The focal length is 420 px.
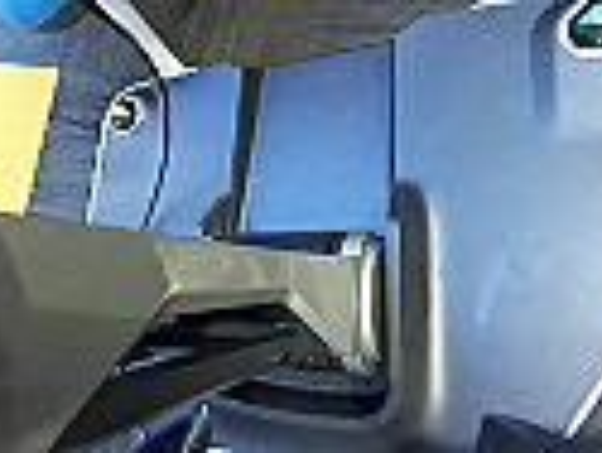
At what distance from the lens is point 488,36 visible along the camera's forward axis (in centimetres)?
43.2

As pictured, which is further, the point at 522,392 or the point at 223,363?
the point at 522,392

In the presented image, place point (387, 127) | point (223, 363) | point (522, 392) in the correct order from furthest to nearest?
point (387, 127), point (522, 392), point (223, 363)

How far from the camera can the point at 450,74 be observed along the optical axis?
0.437 meters

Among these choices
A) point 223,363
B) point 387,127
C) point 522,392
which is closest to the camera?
point 223,363

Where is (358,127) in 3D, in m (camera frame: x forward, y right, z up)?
(0.498, 0.067, 0.116)

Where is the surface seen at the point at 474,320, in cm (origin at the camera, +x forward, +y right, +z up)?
(37.8, 15.2, -8.3)

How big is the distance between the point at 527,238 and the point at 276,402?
278 mm

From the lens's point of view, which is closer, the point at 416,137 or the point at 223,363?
the point at 223,363

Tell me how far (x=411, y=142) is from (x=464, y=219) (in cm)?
9.5

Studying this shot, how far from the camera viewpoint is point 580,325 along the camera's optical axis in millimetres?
350

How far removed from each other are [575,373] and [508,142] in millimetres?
206

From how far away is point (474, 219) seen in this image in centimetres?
39.7

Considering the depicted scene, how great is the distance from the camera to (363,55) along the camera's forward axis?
1.736 ft

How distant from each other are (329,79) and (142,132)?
0.867ft

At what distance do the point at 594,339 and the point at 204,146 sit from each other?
444 mm

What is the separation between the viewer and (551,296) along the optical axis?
1.190 feet

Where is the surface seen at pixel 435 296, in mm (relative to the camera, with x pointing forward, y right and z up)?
(392, 123, -64)

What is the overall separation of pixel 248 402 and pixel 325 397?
0.253 feet

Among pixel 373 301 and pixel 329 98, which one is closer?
pixel 373 301

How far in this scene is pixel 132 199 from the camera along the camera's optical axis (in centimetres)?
55.3

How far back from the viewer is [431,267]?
0.399 meters

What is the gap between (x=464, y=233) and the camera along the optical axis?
1.303 feet
